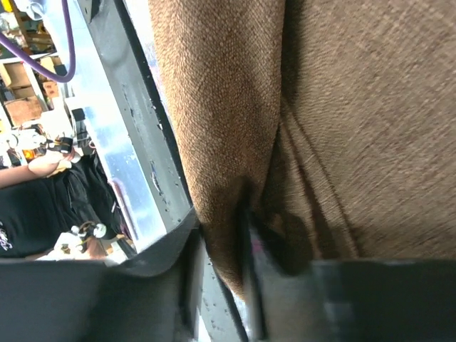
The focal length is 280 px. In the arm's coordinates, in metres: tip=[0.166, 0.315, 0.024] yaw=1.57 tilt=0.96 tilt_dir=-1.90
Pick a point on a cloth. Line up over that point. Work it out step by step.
Cloth: at (314, 105)
Spot straight below the gripper: (247, 198)
Offset right in the picture ≈ 0.034 m
Offset up in the picture ≈ 0.065 m
Picture right, in the arm's axes = (cos(yaw), sin(yaw)) = (cos(1.57), sin(1.57)) = (0.001, 1.000)
Picture up, in the arm's axes = (-sin(yaw), cos(yaw)) = (-1.000, 0.001)
Move = offset right × picture right + offset up × picture up = 0.034 × (0.001, 1.000) + 0.065 × (-1.000, 0.001) = (-0.065, 0.034) m
Goal = tip + move = (0.166, 0.315) + (-0.065, 0.034) = (0.101, 0.349) m
Length of the move = √((-0.065)² + 0.034²) = 0.073 m
Already lined up (within 0.02 m)? 0.073 ≥ 0.02, so no
